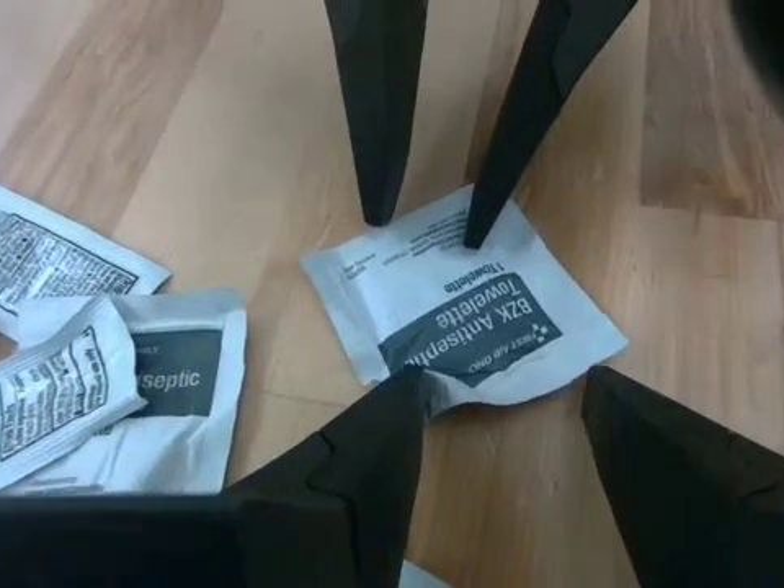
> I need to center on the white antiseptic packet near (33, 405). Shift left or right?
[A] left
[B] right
[A] left
